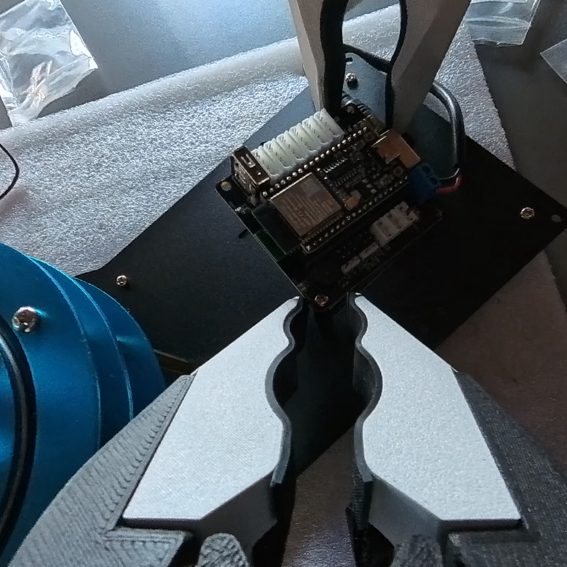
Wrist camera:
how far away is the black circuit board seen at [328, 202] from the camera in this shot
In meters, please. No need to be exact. 0.14 meters
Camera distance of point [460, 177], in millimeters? 154 millimeters
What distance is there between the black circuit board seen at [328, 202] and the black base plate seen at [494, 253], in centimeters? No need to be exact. 7 centimeters
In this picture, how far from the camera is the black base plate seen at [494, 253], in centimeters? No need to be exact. 14 centimeters
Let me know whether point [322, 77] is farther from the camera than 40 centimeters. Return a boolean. false
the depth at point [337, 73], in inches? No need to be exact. 6 inches
